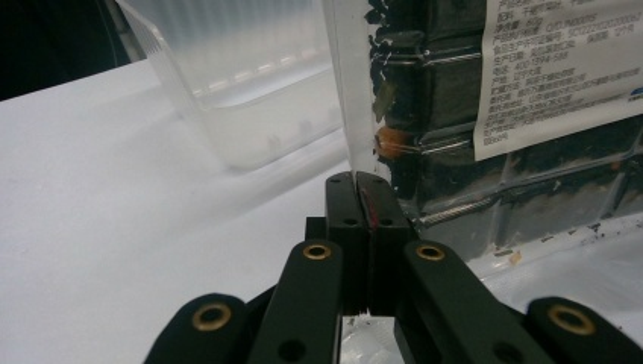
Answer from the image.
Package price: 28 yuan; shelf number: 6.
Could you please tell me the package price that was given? The package price given is 28 yuan.
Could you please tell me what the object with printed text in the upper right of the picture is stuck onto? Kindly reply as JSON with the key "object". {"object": "a clear plastic package with dark contents"}
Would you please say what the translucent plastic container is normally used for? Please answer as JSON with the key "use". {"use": "holding or storing items"}
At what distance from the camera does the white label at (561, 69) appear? 91 millimetres
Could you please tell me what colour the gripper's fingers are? The gripper's fingers are black.
